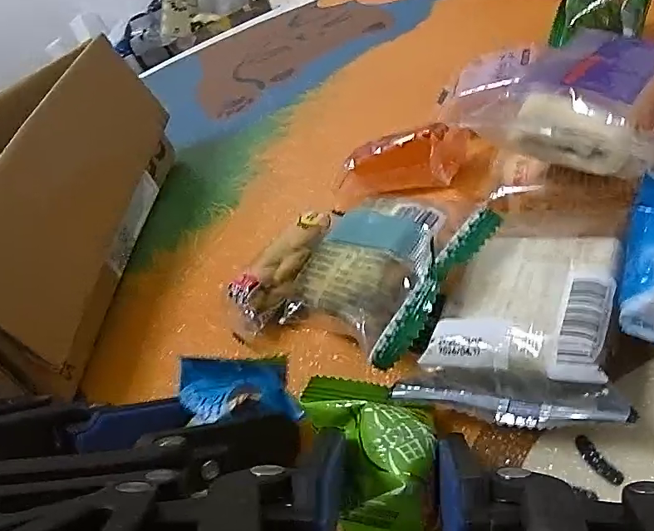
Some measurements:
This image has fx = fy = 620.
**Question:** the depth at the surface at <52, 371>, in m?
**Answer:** 0.263 m

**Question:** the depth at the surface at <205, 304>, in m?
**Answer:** 0.284 m

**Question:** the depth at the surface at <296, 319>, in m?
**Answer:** 0.245 m

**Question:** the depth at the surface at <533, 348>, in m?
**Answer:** 0.158 m

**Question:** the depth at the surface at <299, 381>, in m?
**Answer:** 0.226 m

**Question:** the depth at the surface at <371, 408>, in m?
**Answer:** 0.144 m

